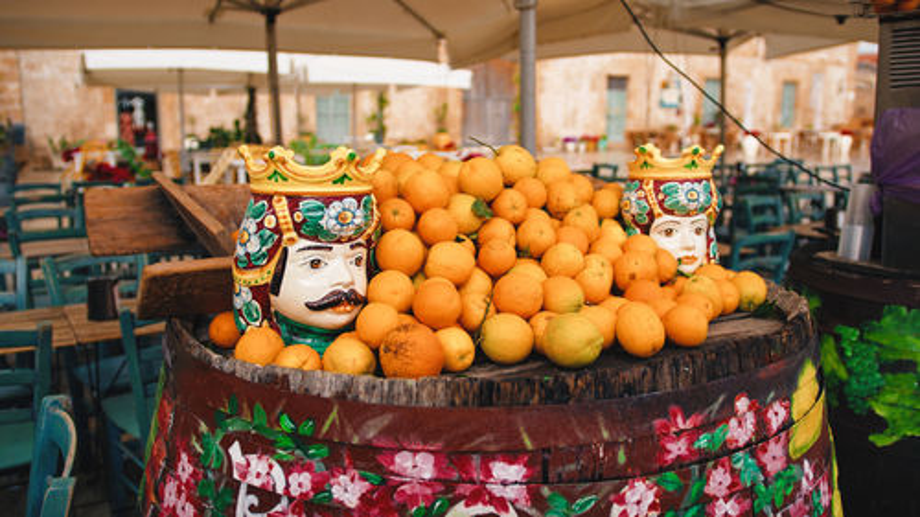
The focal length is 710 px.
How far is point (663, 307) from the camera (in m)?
1.400
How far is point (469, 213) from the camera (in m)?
1.604
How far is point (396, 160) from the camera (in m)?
1.775
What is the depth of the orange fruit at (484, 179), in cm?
164.8
